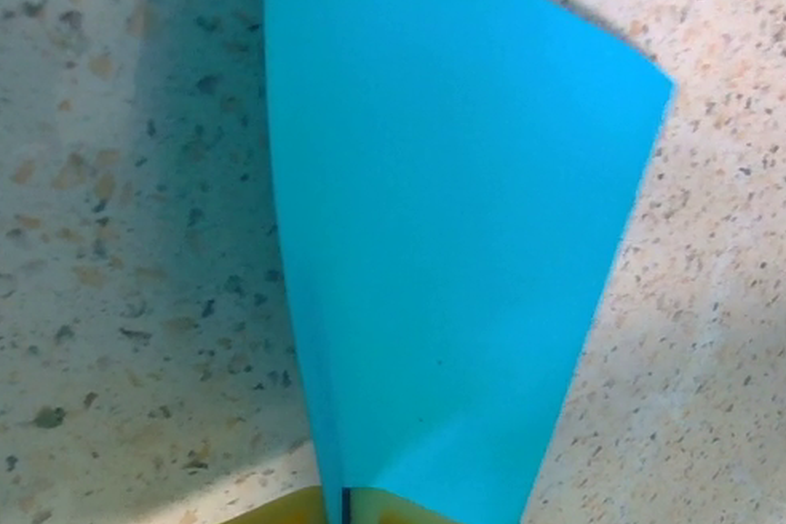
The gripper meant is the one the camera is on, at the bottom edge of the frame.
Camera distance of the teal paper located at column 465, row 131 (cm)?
9.9 centimetres.
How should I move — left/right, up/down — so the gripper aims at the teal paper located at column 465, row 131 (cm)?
1.9 centimetres right; 5.0 centimetres up.
